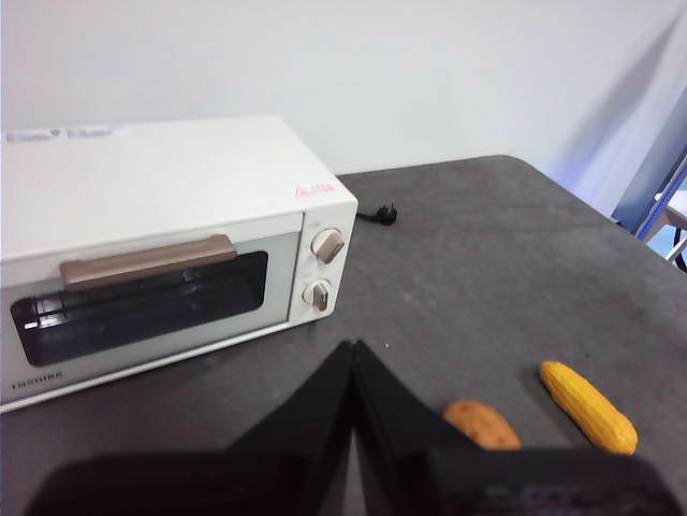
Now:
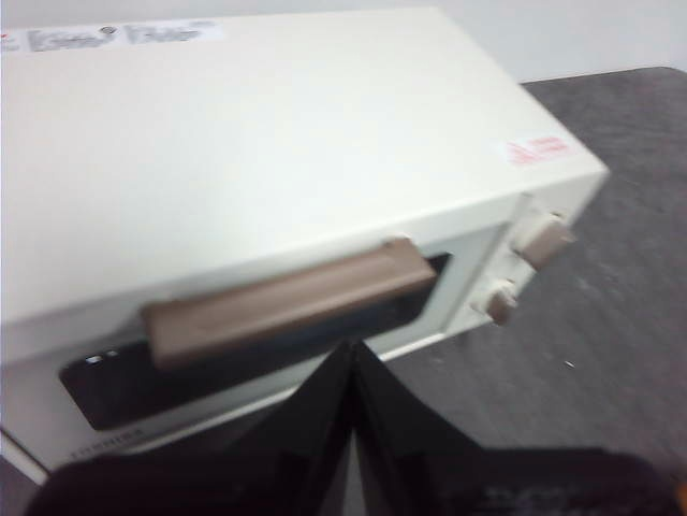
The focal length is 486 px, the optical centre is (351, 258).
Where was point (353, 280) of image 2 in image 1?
[185, 252]
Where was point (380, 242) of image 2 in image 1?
[207, 236]
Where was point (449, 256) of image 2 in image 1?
[266, 254]
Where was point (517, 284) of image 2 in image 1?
[334, 283]
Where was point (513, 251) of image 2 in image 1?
[313, 253]
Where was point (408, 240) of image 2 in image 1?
[225, 235]
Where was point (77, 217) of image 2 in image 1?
[28, 221]
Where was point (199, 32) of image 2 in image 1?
[112, 132]
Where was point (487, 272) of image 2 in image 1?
[302, 270]
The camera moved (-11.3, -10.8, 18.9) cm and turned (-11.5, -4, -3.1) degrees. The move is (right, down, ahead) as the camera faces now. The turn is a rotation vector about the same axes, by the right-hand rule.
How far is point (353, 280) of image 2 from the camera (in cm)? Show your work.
Same point in image 1: (185, 252)
Lens distortion: small
Without the rotation = (185, 252) rotated by (11.5, 4, 3.1) degrees = (222, 146)
Disparity in y = 146 - 280 = -134 px
Pixels from centre = 146 - 258 = -112 px
Depth = (focal length * move down - pixels from centre * move ahead) / disparity = (486 * (-10.8) - (-112) * 18.9) / (-134) = (-5248.8 - (-2116.8)) / (-134) = -3132 / (-134) = 23.4 cm
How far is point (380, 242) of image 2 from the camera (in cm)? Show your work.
Same point in image 1: (207, 236)
Lens distortion: small
Without the rotation = (207, 236) rotated by (11.5, 4, 3.1) degrees = (244, 130)
Disparity in x = 244 - 380 = -136 px
Pixels from centre = 244 - 351 = -107 px
Depth = (focal length * move right - pixels from centre * move ahead) / disparity = (486 * (-11.3) - (-107) * 18.9) / (-136) = (-5491.8 - (-2022.3)) / (-136) = -3469.5 / (-136) = 25.5 cm
